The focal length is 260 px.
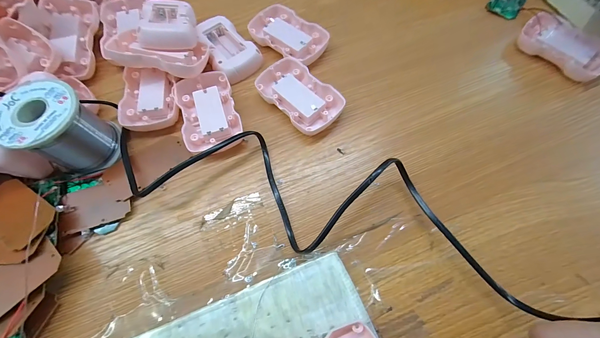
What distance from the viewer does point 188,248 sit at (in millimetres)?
217

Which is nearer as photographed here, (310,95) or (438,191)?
(438,191)

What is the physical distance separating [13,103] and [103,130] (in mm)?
59

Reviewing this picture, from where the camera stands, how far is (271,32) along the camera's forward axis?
0.29m

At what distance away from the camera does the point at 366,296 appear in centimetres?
20.0

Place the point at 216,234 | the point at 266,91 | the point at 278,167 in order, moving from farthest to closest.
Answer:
the point at 266,91, the point at 278,167, the point at 216,234

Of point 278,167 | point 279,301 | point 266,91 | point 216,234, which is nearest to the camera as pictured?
point 279,301

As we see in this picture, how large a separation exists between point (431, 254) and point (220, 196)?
0.19m

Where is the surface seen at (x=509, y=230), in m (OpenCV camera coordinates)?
(0.179, 0.052, 0.220)

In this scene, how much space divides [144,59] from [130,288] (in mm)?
204

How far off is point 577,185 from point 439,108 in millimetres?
137

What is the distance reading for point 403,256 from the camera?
0.694 feet

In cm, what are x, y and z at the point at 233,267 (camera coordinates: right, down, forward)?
(-5.4, 7.9, 20.9)

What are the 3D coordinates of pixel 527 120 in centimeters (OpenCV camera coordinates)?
(22.6, -4.8, 25.6)

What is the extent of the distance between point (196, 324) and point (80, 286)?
10.5 cm

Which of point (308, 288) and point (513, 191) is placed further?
point (513, 191)

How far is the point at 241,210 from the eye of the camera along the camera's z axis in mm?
227

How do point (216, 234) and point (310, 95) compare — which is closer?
point (216, 234)

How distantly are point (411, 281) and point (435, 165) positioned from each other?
10.6 centimetres

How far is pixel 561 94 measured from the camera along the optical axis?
27.0 centimetres

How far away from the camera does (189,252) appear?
0.706 ft

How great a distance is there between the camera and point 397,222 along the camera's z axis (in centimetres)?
22.1

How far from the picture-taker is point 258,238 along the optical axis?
0.718 ft
